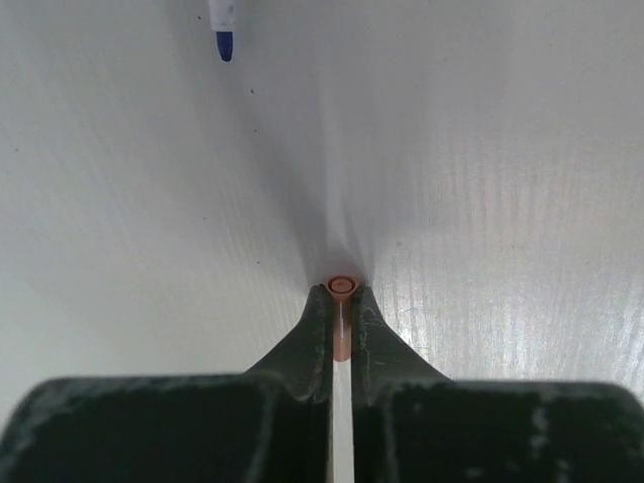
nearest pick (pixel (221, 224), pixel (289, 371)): Pixel (289, 371).
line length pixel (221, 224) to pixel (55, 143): 5 cm.
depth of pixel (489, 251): 13 cm.
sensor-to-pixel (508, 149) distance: 11 cm.
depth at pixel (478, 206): 13 cm.
